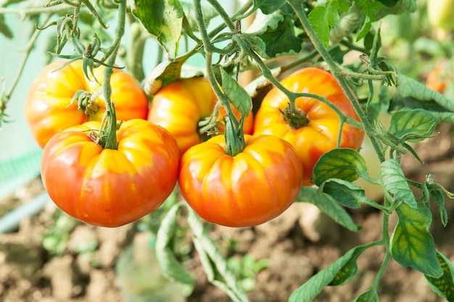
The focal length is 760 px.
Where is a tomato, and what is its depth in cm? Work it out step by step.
Pixel: (111, 172)
Edges: (43, 179), (178, 165)
Apparent size = sqrt((178 - 43)^2 + (179 - 165)^2) = 136 px
True size: about 8.7 cm
Distance from the camera = focal length * true size / apparent size = 760 * 8.7 / 136 = 48.6 cm
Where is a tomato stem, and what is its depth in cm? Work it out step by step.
Pixel: (294, 117)
Edges: (279, 110), (307, 124)
Apparent size = sqrt((307 - 279)^2 + (124 - 110)^2) = 31 px
True size: about 2.2 cm
Distance from the camera = focal length * true size / apparent size = 760 * 2.2 / 31 = 53.9 cm
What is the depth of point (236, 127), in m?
0.494
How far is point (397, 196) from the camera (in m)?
0.452
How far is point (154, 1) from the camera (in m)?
0.457
